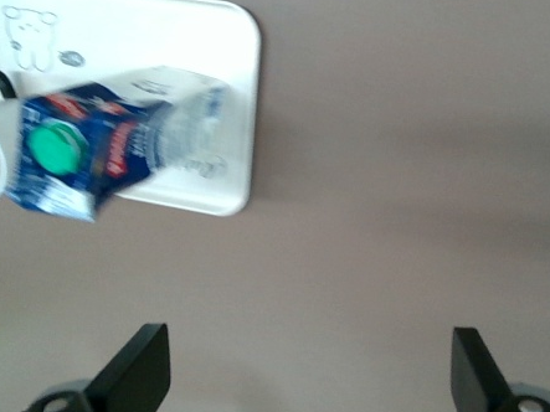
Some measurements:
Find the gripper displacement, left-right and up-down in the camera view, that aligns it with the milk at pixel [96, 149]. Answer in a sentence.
You'd go 15.2 cm to the left and 5.2 cm up.
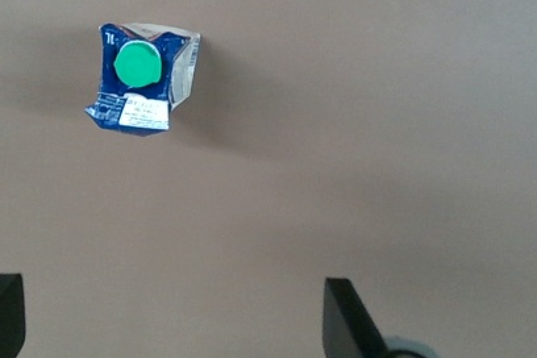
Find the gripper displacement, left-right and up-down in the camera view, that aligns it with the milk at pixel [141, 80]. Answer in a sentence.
You'd go 3.9 cm to the left and 5.3 cm up.
